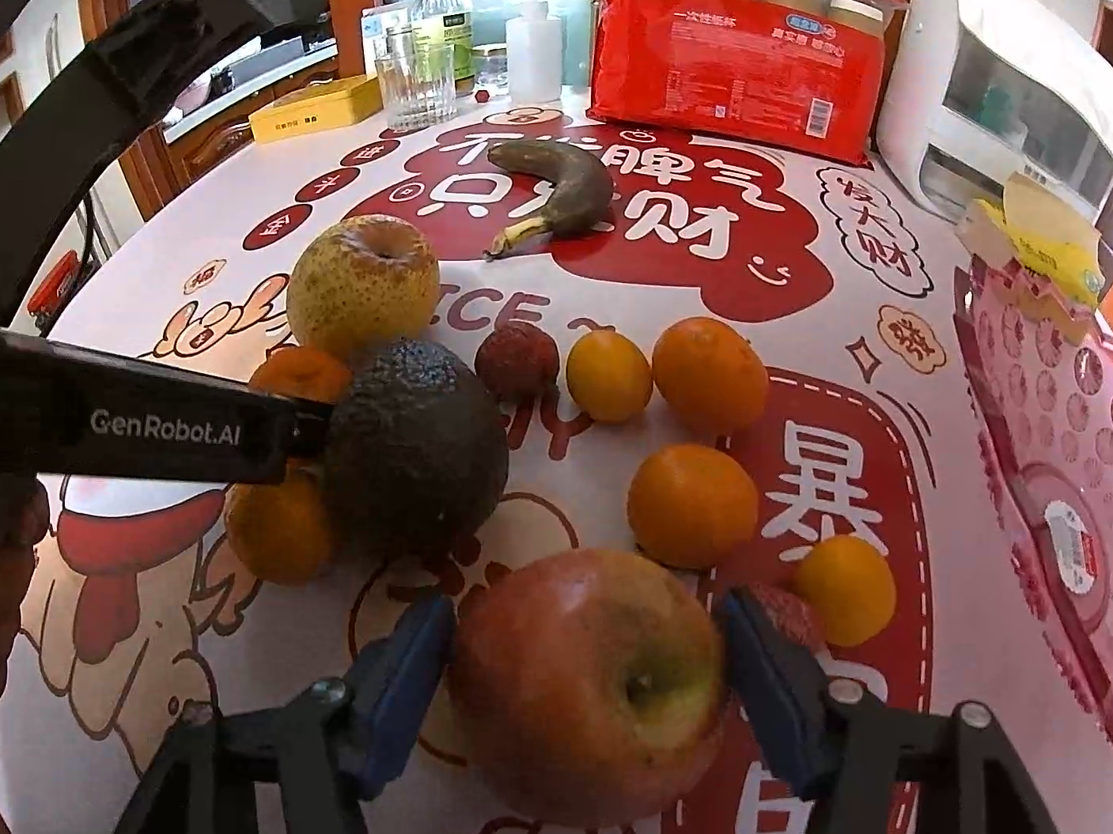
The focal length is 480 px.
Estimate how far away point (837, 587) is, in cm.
12.5
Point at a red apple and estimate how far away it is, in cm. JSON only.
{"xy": [585, 677], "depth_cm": 8.4}
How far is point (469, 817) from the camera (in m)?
0.109
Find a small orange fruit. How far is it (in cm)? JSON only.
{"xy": [691, 498], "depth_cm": 13.4}
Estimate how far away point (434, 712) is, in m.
0.126
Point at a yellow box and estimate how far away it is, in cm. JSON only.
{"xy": [344, 102], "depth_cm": 38.5}
